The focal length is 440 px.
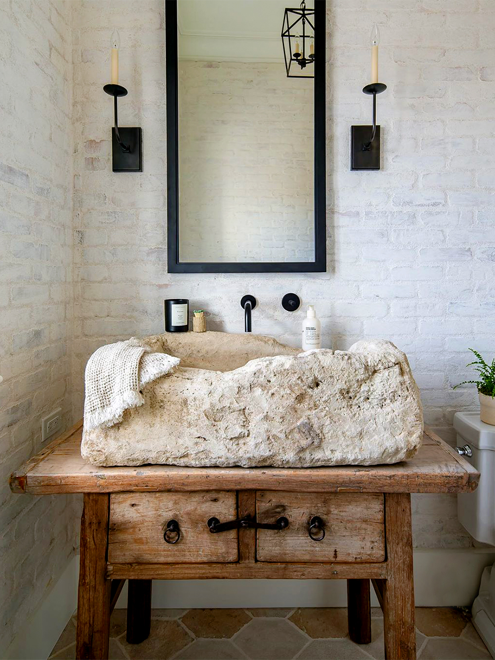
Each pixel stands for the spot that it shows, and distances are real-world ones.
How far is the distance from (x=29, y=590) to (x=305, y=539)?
902mm

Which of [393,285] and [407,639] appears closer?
[407,639]

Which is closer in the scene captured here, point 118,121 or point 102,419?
point 102,419

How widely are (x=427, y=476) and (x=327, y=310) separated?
75 centimetres

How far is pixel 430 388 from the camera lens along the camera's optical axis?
168cm

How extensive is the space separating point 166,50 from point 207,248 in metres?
0.70

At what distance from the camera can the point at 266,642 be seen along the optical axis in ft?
5.07

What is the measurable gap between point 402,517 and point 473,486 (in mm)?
182

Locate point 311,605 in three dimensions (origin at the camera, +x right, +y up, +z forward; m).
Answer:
(0.25, -1.06, 1.71)

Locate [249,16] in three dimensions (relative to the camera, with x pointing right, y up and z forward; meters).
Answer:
(0.01, 1.12, 1.58)

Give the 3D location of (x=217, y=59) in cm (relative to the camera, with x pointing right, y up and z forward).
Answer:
(-11, 96, 158)

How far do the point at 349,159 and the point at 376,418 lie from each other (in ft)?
3.36

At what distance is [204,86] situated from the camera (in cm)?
158

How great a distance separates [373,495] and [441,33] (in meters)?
1.62

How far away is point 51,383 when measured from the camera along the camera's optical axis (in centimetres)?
150

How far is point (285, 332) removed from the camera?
1.66 meters

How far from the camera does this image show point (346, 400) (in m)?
1.06

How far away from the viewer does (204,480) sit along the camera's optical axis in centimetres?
104

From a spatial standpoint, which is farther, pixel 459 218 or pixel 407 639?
pixel 459 218

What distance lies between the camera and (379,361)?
3.52 feet

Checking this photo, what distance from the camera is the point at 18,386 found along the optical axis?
1.28 m
